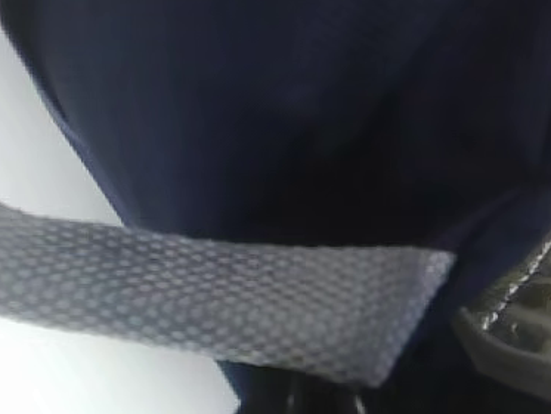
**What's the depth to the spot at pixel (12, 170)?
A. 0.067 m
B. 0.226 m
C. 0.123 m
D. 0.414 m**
B

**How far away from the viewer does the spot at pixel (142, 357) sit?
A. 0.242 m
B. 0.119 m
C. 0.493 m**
A

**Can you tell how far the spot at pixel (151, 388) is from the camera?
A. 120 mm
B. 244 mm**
B

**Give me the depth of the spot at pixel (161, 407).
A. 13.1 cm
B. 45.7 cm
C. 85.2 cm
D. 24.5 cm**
D

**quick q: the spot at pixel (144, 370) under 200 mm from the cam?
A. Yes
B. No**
B

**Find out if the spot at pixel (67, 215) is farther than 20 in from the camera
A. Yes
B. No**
B

